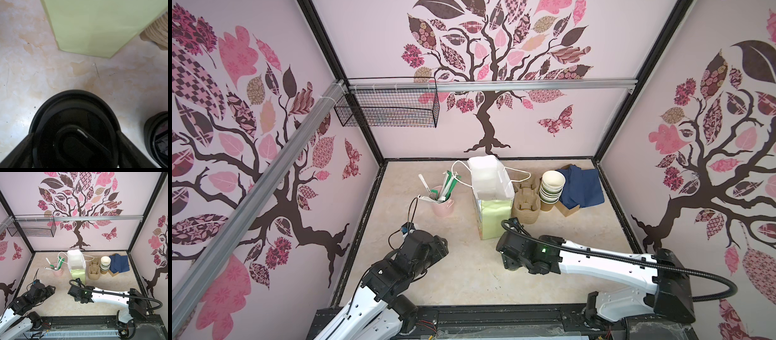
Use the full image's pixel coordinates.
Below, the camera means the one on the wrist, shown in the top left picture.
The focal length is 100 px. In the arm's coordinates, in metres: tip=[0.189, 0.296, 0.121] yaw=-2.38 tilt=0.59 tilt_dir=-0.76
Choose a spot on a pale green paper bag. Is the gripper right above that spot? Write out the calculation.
Pale green paper bag: pixel (90, 19)
Spot straight below the gripper: (73, 137)
Error right in the picture ≈ 0.018 m
Error up in the picture ≈ 0.103 m
Picture right, in the arm's axes = (cos(yaw), sin(yaw)) = (cos(-2.38), sin(-2.38)) = (-0.724, -0.690)
Picture up, in the arm's axes = (-sin(yaw), cos(yaw)) = (0.690, -0.724)
Move = error right * picture right + error up * picture up = 0.018 * (-0.724, -0.690) + 0.103 * (0.690, -0.724) = (0.058, -0.087) m
Goal = tip + move = (0.189, 0.296) + (0.058, -0.087) = (0.247, 0.209) m
Length of the move = sqrt(0.058^2 + (-0.087)^2) = 0.105 m
Lined up (within 0.02 m)? 0.105 >= 0.02, so no
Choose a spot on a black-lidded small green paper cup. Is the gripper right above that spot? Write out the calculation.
Black-lidded small green paper cup: pixel (71, 108)
Spot straight below the gripper: (73, 137)
Error right in the picture ≈ -0.001 m
Error up in the picture ≈ 0.025 m
Picture right, in the arm's axes = (cos(yaw), sin(yaw)) = (cos(-2.38), sin(-2.38)) = (-0.724, -0.690)
Picture up, in the arm's axes = (-sin(yaw), cos(yaw)) = (0.690, -0.724)
Move = error right * picture right + error up * picture up = -0.001 * (-0.724, -0.690) + 0.025 * (0.690, -0.724) = (0.018, -0.017) m
Goal = tip + move = (0.189, 0.296) + (0.018, -0.017) = (0.207, 0.279) m
Length of the move = sqrt(0.018^2 + (-0.017)^2) = 0.025 m
Lined up (within 0.02 m)? 0.025 >= 0.02, so no
